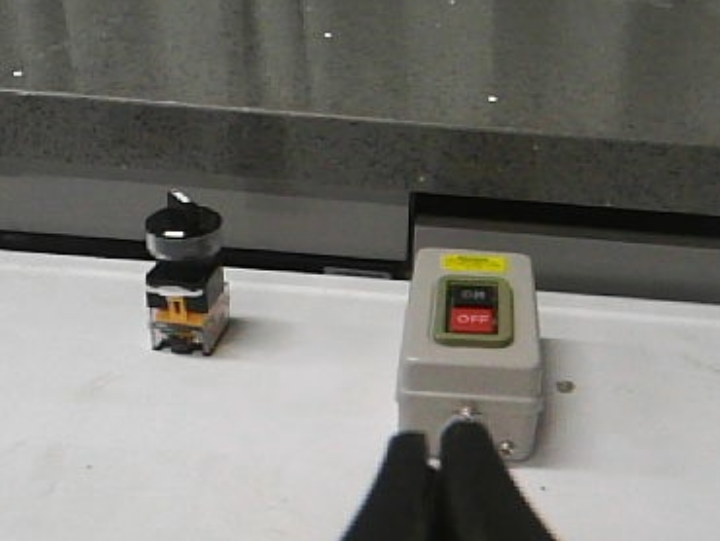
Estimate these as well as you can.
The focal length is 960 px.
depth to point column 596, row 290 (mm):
531
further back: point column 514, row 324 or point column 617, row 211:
point column 617, row 211
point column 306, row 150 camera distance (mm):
504
